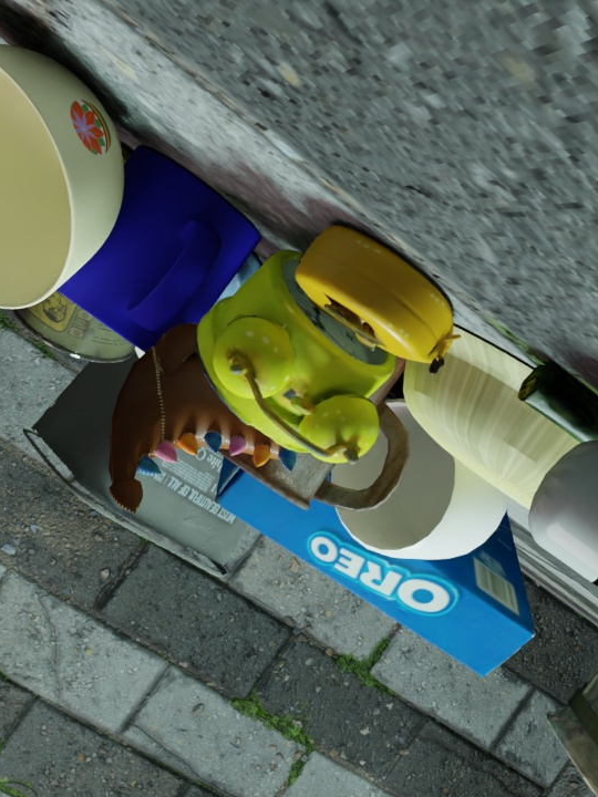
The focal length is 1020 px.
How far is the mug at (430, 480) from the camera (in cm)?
61.2
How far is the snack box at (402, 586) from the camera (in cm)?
73.7
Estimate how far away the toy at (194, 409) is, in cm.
47.6
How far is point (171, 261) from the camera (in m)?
0.475
